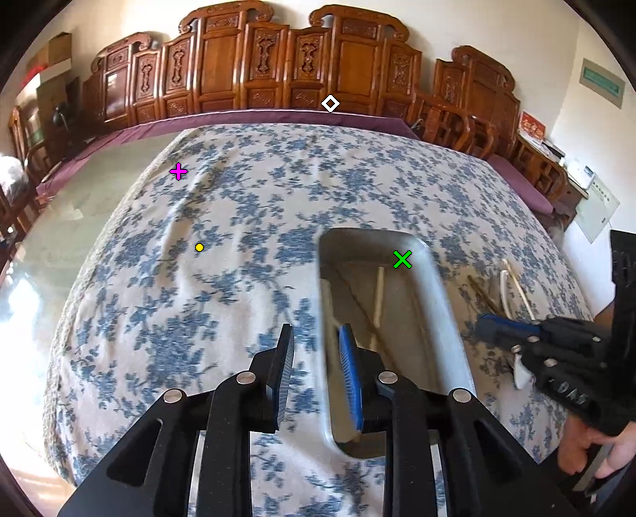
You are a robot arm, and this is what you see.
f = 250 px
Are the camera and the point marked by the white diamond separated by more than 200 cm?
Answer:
Nope.
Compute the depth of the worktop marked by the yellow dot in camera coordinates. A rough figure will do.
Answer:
About 28 cm.
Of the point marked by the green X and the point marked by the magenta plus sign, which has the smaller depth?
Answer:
The point marked by the green X.
